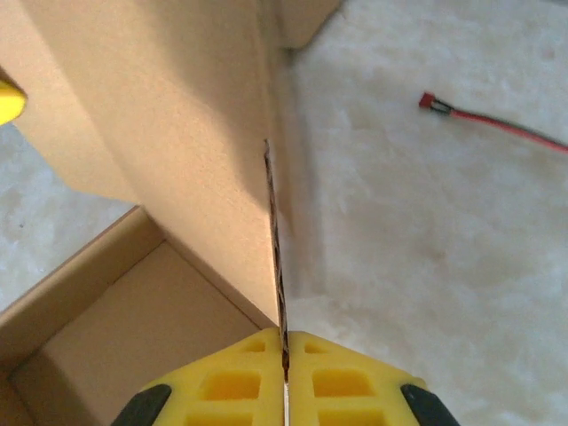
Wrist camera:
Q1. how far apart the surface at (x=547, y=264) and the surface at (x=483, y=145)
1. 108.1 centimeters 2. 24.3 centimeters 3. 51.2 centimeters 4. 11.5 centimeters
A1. 4

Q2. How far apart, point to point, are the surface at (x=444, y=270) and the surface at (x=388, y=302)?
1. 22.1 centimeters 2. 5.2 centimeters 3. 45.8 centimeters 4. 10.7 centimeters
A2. 2

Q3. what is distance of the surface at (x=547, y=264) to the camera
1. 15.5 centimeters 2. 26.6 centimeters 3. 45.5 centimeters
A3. 2

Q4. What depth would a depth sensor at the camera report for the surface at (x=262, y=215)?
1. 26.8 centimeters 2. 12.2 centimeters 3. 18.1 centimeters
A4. 2

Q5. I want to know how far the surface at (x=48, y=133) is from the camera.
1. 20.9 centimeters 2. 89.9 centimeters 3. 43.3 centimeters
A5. 1

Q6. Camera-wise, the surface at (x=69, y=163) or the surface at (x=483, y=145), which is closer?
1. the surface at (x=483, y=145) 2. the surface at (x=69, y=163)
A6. 2

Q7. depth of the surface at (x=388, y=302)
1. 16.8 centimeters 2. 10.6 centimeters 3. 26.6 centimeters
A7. 3

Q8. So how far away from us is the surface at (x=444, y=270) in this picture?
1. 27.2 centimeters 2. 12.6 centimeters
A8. 1

